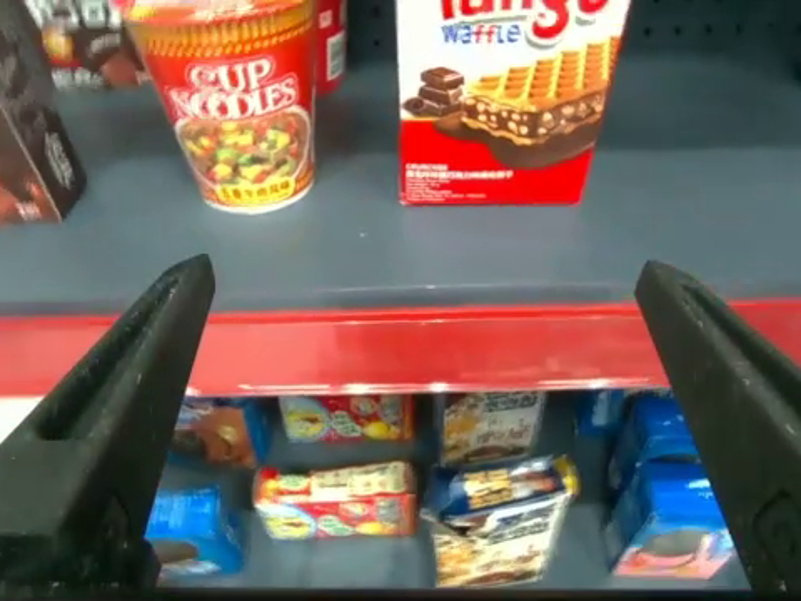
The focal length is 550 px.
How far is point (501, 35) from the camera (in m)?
0.231
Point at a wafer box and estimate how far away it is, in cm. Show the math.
Position in the image: (506, 101)
Edge pixels: (399, 102), (606, 102)
Size in pixels = 606 - 399 = 207 px
Actual size ~ 9.5 cm
Distance from the camera = focal length * actual size / size in pixels = 550 * 9.5 / 207 = 25.2 cm
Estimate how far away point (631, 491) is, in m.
0.502
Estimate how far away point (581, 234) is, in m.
0.267
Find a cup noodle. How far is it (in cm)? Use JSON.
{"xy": [231, 101], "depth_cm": 24.4}
